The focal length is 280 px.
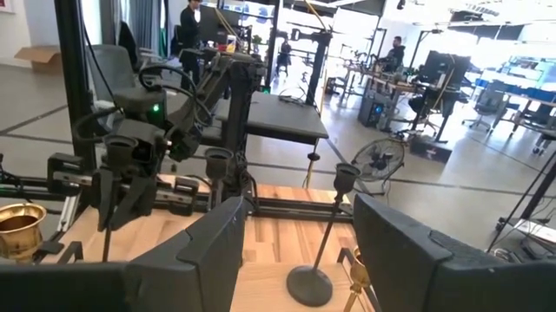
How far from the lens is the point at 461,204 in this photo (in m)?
2.905

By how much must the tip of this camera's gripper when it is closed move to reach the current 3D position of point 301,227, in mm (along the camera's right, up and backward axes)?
(60, -177, -669)

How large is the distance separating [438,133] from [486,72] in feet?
4.994

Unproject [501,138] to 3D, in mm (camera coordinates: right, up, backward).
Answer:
(4037, 342, -4940)

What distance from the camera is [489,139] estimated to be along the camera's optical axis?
195.59 inches

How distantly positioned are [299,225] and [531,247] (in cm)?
256.1

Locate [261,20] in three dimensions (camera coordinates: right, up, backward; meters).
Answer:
(-0.183, 1.745, -3.545)

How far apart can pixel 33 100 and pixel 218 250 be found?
4.440m

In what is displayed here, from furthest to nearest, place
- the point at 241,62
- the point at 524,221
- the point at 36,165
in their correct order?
the point at 524,221 > the point at 36,165 > the point at 241,62

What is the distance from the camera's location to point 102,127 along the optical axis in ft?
2.107

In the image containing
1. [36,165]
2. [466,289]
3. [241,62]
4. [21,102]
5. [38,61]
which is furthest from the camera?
[38,61]

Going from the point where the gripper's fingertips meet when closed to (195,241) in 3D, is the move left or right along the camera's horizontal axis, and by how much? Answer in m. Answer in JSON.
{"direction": "left", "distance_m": 0.030}

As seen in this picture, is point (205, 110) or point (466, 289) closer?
point (466, 289)

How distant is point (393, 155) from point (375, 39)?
2.773 metres

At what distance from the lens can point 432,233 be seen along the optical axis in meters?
0.072

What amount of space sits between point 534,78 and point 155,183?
592.5 cm

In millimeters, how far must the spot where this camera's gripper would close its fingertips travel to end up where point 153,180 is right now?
309

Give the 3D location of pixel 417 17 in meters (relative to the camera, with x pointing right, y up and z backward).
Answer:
(2.275, 2.242, -4.444)

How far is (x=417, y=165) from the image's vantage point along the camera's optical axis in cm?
373.9

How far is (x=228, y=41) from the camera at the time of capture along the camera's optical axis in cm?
358.1

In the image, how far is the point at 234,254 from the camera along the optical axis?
0.280 ft

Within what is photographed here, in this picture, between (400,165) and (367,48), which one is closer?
(400,165)

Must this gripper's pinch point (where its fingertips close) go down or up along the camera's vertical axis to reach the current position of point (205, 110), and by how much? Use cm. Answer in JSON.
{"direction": "up", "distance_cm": 10.6}

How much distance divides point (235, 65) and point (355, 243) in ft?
1.801

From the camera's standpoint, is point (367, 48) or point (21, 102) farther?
point (367, 48)

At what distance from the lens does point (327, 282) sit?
1.363 ft

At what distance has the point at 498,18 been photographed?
166.36 inches
